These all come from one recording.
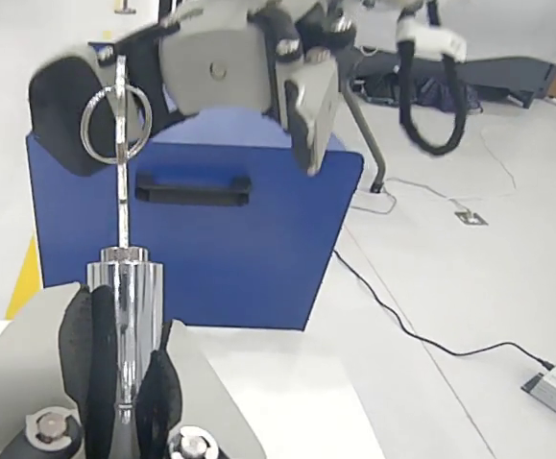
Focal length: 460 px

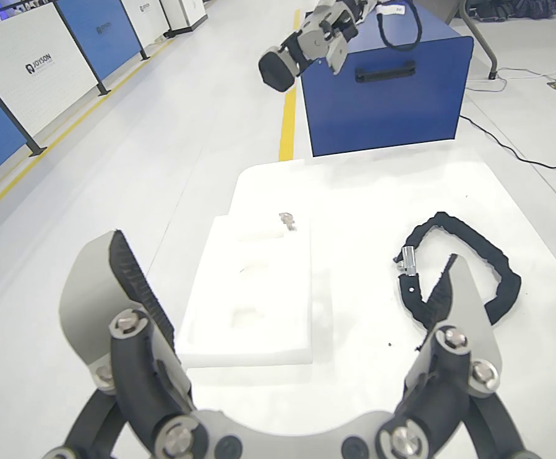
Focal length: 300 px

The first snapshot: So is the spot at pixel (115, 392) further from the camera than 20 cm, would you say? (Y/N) N
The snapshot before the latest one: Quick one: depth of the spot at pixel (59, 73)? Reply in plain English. That's 21 cm.
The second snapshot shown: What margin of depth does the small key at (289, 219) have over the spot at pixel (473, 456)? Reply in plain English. The small key at (289, 219) sits 29 cm further back.
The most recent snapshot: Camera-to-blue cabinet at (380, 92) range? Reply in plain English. Depth: 73 cm.
